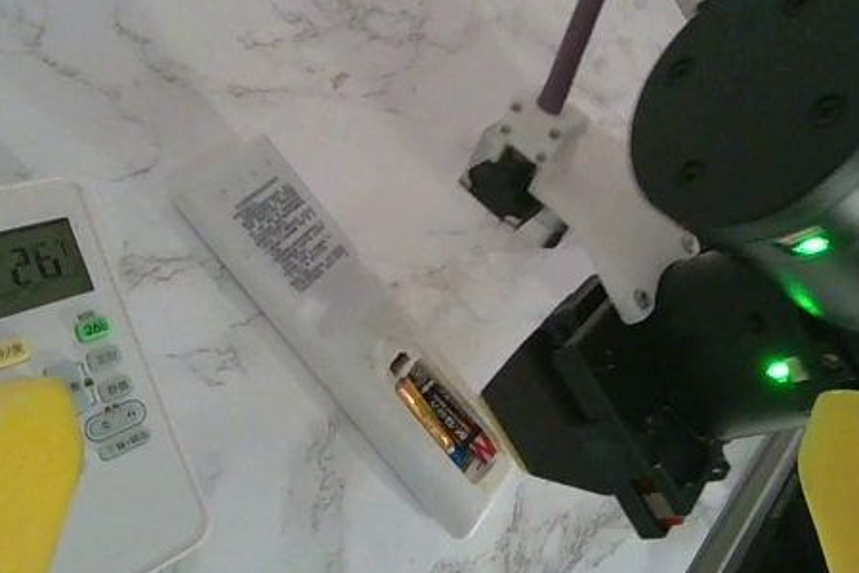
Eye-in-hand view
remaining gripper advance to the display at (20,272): 12.0 cm
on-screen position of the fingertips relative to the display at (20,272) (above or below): Below
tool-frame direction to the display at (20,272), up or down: Down
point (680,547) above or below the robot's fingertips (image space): Below
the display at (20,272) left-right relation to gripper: Left
